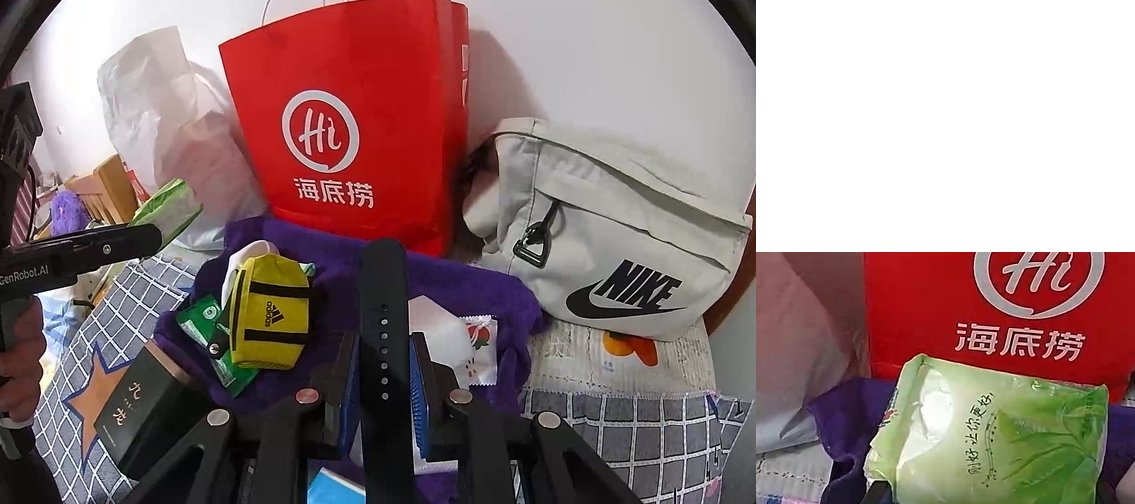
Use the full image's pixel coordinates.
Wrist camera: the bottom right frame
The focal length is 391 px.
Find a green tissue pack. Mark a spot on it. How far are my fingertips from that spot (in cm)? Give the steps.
Where the fingertips would meet: pixel (989, 492), depth ≈ 13.1 cm
Green tissue pack: pixel (996, 458), depth ≈ 11.3 cm
Ahead = object depth - fingertip depth = 11.3 - 13.1 = -1.8 cm
Right of the fingertips ≈ 0.2 cm
Down from the fingertips ≈ -1.5 cm
Straight-line distance = √(ahead² + right² + down²) = √((-1.8)² + 0.2² + (-1.5)²) = 2.4 cm
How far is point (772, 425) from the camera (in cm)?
25.1
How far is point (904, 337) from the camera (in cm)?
28.1
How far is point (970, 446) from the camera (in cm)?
11.5
